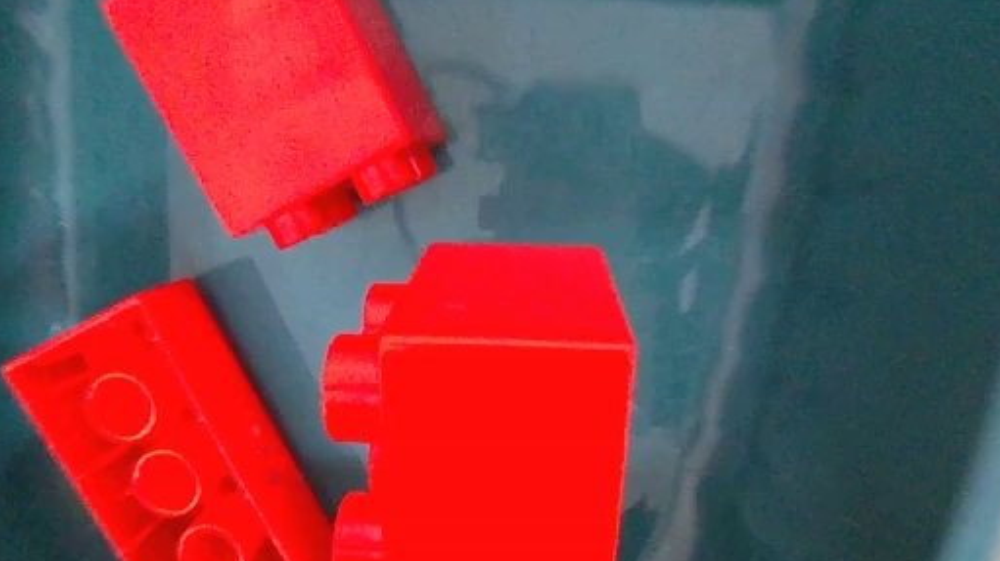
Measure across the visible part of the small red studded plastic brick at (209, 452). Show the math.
Real size ≈ 3.6 cm
Opposite edges: (96, 517), (271, 417)
Apparent size = sqrt((271 - 96)^2 + (517 - 417)^2) = 202 px
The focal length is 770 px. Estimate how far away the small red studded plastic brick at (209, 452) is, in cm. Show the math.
Distance from the camera = focal length * real size / apparent size = 770 * 3.6 / 202 = 13.7 cm
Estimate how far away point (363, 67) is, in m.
0.106
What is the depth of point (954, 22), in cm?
9.3
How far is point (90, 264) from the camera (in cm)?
15.3
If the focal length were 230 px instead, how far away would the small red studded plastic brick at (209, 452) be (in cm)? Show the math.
Distance from the camera = focal length * real size / apparent size = 230 * 3.6 / 202 = 4.1 cm
